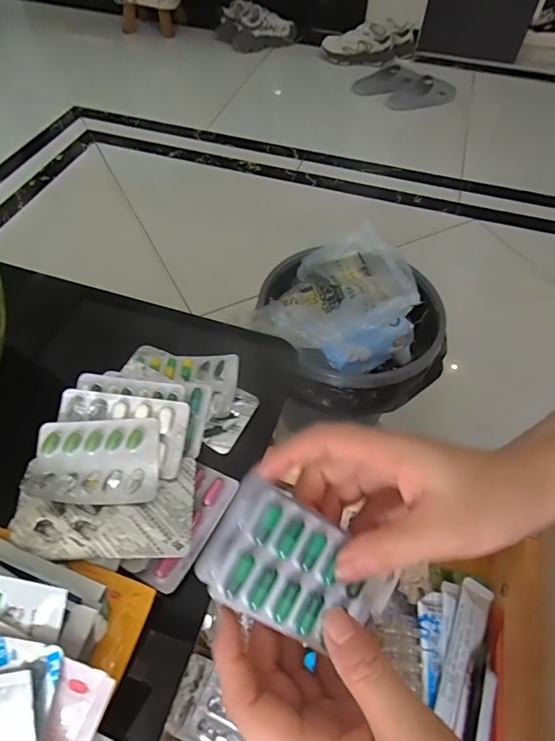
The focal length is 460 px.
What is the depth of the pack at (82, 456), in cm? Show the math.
Edges: (28, 465), (159, 461)
Physical size ≈ 8.5 cm
Size in the image = √((159 − 28)² + (465 − 461)²) = 131 px
Distance = focal length × physical size / size in the image = 460 × 8.5 / 131 = 29.8 cm
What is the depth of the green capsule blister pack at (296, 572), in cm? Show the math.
Edges: (218, 525), (380, 615)
Physical size ≈ 9.2 cm
Size in the image = √((380 − 218)² + (615 − 525)²) = 185 px
Distance = focal length × physical size / size in the image = 460 × 9.2 / 185 = 22.9 cm
